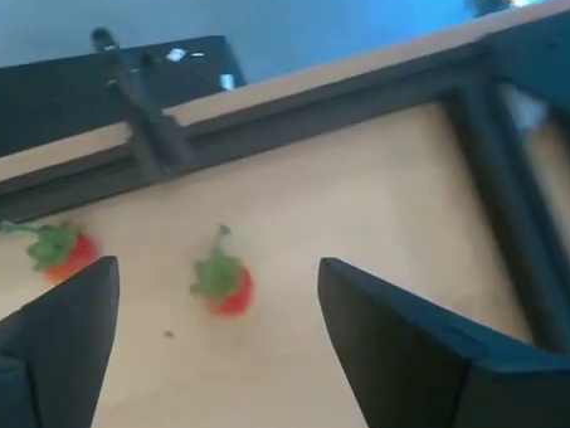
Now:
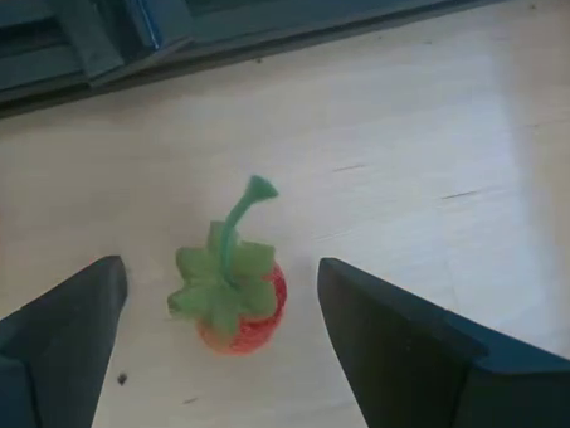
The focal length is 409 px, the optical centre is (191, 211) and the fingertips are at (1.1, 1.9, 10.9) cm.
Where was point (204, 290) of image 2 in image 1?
[206, 278]
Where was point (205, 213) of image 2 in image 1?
[207, 242]
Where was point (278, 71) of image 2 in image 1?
[248, 167]
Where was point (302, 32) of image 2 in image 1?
[258, 149]
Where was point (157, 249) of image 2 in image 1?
[184, 262]
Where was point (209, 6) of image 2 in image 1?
[212, 140]
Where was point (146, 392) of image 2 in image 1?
[185, 342]
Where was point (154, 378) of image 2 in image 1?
[188, 334]
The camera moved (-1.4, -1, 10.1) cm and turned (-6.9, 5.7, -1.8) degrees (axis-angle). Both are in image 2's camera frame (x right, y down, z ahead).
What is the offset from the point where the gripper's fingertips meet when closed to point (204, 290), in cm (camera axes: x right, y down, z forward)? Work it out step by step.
Match in image 1: (206, 278)
Lens distortion: small
With the camera's turn undone = (206, 278) rotated by (6.9, -5.7, 1.8) degrees = (164, 228)
Parallax in y = 228 - 290 = -62 px
Pixels from centre = 228 - 211 = 17 px
Depth = (focal length * move down - pixels from centre * move ahead) / parallax = (409 * (-1) - 17 * 10.1) / (-62) = (-409 - 171.7) / (-62) = -580.7 / (-62) = 9.4 cm
Right of the camera = (x - centre x) * depth / focal length = (204 - 191) * 9.4 / 409 = 0.3 cm
Down from the camera = (y - centre y) * depth / focal length = (290 - 211) * 9.4 / 409 = 1.8 cm
Offset = (right, down, depth) - fingertips = (0.3, 1.8, 9.4) - (1.1, 1.9, 10.9) = (-0.8, -0.1, -1.5) cm
Between the fingers? yes
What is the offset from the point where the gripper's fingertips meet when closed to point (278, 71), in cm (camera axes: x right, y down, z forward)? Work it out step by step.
Match in image 1: (248, 167)
Lens distortion: small
With the camera's turn undone = (248, 167) rotated by (6.9, -5.7, 1.8) degrees = (210, 118)
Parallax in x = 210 - 278 = -68 px
Pixels from centre = 210 - 191 = 19 px
Depth = (focal length * move right - pixels from centre * move ahead) / parallax = (409 * (-1.4) - 19 * 10.1) / (-68) = (-572.6 - 191.9) / (-68) = -764.5 / (-68) = 11.2 cm
Right of the camera = (x - centre x) * depth / focal length = (278 - 191) * 11.2 / 409 = 2.4 cm
Down from the camera = (y - centre y) * depth / focal length = (71 - 211) * 11.2 / 409 = -3.8 cm
Offset = (right, down, depth) - fingertips = (2.4, -3.8, 11.2) - (1.1, 1.9, 10.9) = (1.3, -5.7, 0.3) cm
Between the fingers? no
